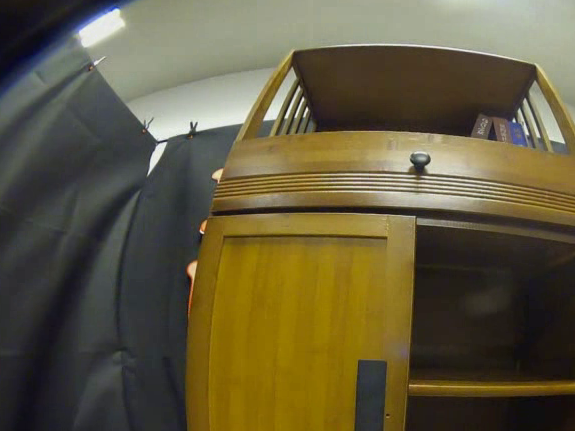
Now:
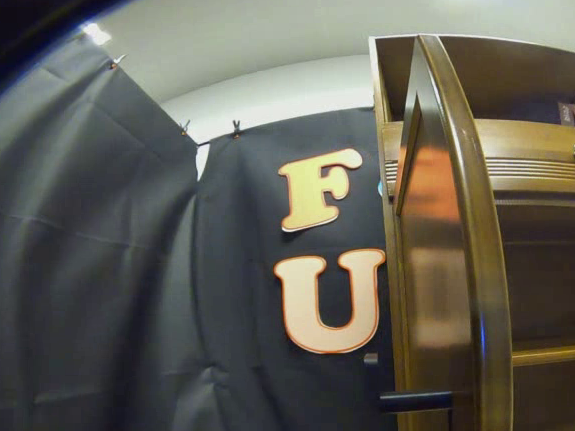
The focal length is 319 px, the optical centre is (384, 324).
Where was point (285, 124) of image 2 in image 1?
[232, 129]
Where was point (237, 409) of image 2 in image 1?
[139, 394]
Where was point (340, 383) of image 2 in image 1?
hidden
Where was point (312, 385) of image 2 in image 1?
hidden
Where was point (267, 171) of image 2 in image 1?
[204, 173]
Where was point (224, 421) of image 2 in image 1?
[126, 402]
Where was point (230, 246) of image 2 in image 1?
[158, 241]
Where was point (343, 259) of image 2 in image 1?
hidden
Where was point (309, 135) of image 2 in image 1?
hidden
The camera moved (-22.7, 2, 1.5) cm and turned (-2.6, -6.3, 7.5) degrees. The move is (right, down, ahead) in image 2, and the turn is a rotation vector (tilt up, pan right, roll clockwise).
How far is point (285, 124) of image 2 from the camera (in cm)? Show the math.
Same point in image 1: (232, 129)
Lens distortion: too large to triangulate
Depth ≈ 96.2 cm
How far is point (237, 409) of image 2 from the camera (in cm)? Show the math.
Same point in image 1: (139, 394)
Lens distortion: too large to triangulate
Depth ≈ 92.1 cm
